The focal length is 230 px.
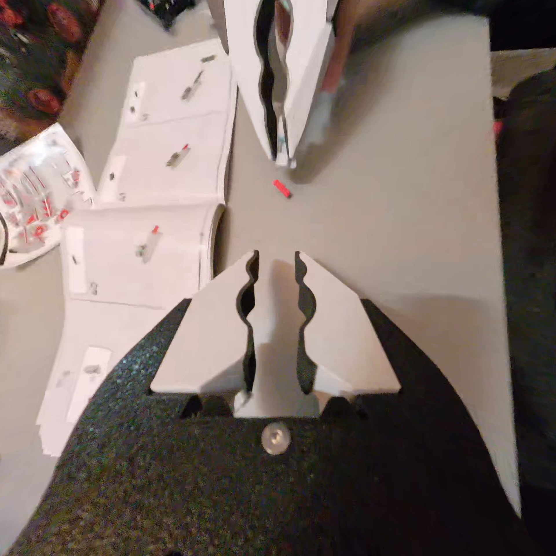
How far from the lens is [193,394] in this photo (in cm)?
6.2

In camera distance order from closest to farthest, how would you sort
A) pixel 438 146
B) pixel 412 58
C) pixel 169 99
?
1. pixel 438 146
2. pixel 412 58
3. pixel 169 99

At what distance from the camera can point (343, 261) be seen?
0.541 feet

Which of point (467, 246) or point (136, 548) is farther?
point (467, 246)

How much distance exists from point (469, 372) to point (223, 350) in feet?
0.476

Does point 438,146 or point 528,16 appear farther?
point 528,16

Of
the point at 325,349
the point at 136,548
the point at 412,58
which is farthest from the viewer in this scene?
the point at 412,58

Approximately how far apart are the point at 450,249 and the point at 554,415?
0.107 m

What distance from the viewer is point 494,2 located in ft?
0.594

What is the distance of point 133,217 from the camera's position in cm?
18.5

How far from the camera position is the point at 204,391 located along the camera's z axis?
2.49 inches

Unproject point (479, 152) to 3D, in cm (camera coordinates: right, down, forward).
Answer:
(14.3, -8.8, 16.5)

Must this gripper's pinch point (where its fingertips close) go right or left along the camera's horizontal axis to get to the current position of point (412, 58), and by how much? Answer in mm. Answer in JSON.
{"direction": "right", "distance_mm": 111}

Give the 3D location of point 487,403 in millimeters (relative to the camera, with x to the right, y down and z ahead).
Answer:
(116, 70, 129)

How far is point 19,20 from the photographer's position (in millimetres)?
226

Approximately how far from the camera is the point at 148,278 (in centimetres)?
17.8

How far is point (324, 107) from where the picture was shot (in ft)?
0.654

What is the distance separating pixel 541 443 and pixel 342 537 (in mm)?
176

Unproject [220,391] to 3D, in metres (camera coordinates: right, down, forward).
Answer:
(-0.016, 0.032, 0.066)

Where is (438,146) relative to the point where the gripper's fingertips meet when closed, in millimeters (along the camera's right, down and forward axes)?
(118, -82, 19)

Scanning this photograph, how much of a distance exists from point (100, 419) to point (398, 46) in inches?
12.16

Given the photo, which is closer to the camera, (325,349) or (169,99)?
(325,349)

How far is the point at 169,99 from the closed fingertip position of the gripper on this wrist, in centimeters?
21.7

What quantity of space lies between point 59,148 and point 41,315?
170 millimetres

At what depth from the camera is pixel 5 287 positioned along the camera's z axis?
0.220 meters

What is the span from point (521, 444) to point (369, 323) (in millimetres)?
147

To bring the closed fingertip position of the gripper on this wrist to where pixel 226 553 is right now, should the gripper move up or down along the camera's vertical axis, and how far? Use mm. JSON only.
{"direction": "down", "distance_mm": 58}
